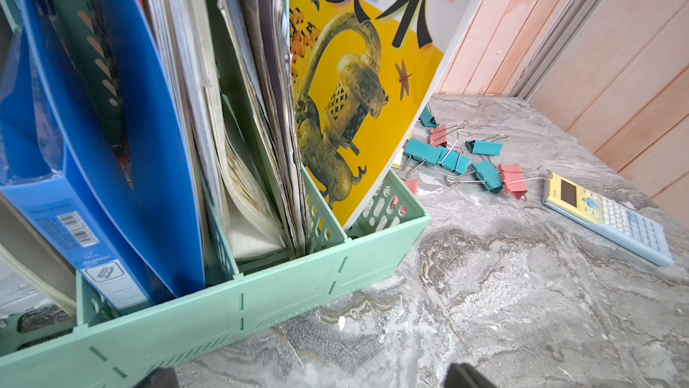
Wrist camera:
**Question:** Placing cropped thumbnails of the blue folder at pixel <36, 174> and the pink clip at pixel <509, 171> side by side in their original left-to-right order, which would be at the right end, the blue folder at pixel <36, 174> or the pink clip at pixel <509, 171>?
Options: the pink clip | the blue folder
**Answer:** the pink clip

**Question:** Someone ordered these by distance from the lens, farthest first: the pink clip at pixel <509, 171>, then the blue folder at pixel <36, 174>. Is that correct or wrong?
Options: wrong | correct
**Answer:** correct

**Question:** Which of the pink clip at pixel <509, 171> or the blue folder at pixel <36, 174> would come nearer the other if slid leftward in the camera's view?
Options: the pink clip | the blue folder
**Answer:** the pink clip

